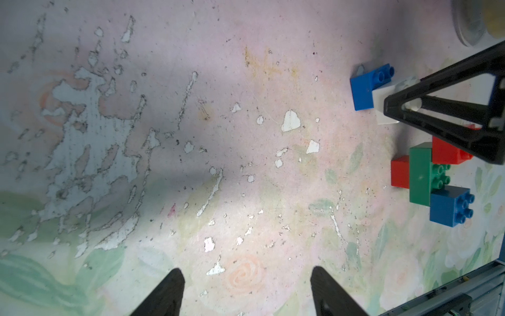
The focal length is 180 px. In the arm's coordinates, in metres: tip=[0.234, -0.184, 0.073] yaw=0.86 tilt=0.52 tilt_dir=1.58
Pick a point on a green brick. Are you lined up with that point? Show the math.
Green brick: pixel (421, 175)
Going straight down, the gripper lands at: (219, 223)
Error right in the image ≈ 0.221 m
Error up in the image ≈ 0.029 m
Image right, in the arm's axes = (cos(yaw), sin(yaw)) = (cos(0.86), sin(0.86)) = (0.652, 0.758)
Image up, in the arm's axes = (-sin(yaw), cos(yaw)) = (-0.758, 0.652)
Move = error right * image right + error up * image up = 0.221 * (0.652, 0.758) + 0.029 * (-0.758, 0.652) = (0.122, 0.186) m
Goal = tip + move = (0.234, -0.184) + (0.122, 0.186) = (0.356, 0.002) m
Length of the move = sqrt(0.122^2 + 0.186^2) = 0.222 m
Lined up (within 0.02 m)? 0.222 >= 0.02, so no
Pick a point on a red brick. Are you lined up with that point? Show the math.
Red brick: pixel (448, 156)
Going straight down, the gripper lands at: (219, 223)
Error right in the image ≈ 0.215 m
Error up in the image ≈ 0.051 m
Image right, in the arm's axes = (cos(yaw), sin(yaw)) = (cos(0.86), sin(0.86)) = (0.652, 0.758)
Image up, in the arm's axes = (-sin(yaw), cos(yaw)) = (-0.758, 0.652)
Move = error right * image right + error up * image up = 0.215 * (0.652, 0.758) + 0.051 * (-0.758, 0.652) = (0.102, 0.196) m
Goal = tip + move = (0.234, -0.184) + (0.102, 0.196) = (0.336, 0.012) m
Length of the move = sqrt(0.102^2 + 0.196^2) = 0.221 m
Lined up (within 0.02 m)? 0.221 >= 0.02, so no
